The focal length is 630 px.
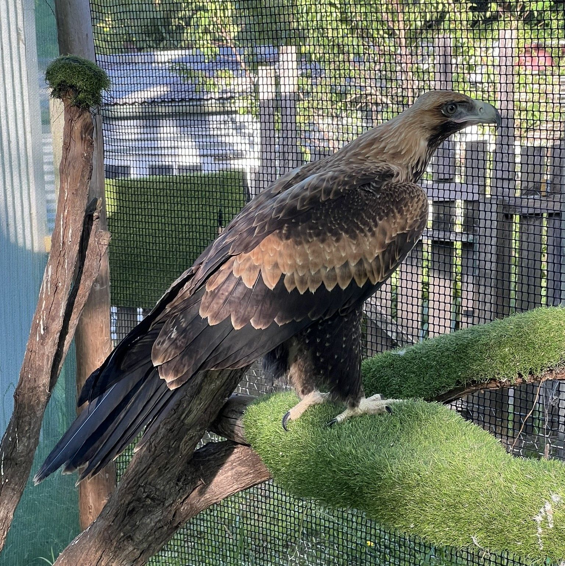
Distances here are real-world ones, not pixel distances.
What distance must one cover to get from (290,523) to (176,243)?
1.98m

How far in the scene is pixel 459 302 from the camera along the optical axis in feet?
14.7

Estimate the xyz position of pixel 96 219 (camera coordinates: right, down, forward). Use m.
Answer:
(-0.76, -0.26, 2.58)

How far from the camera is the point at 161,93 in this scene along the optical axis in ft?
14.6

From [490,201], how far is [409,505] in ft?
9.14

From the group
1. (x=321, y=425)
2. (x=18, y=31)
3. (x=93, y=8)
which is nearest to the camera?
(x=321, y=425)

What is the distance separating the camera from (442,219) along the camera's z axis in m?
4.82

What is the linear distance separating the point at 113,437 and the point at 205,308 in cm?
48

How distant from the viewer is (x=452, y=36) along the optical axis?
15.7ft

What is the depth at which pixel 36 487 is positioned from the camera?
12.0 ft

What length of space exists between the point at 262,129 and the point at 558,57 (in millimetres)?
1840

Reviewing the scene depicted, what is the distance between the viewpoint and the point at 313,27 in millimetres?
4379

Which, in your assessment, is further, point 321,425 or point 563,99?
point 563,99

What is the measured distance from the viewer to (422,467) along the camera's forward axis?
172 cm

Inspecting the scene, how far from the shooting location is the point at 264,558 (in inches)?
144

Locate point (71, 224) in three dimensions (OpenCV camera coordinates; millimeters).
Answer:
(-806, -222, 2404)

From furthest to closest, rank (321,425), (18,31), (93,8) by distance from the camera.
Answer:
(93,8) → (18,31) → (321,425)

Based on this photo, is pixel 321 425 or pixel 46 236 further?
pixel 46 236

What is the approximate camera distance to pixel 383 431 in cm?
210

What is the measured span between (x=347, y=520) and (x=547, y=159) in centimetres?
238

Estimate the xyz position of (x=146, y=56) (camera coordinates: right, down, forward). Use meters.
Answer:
(-0.97, -1.61, 4.49)

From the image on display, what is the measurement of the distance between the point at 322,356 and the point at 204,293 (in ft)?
1.71

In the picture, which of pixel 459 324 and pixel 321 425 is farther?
pixel 459 324
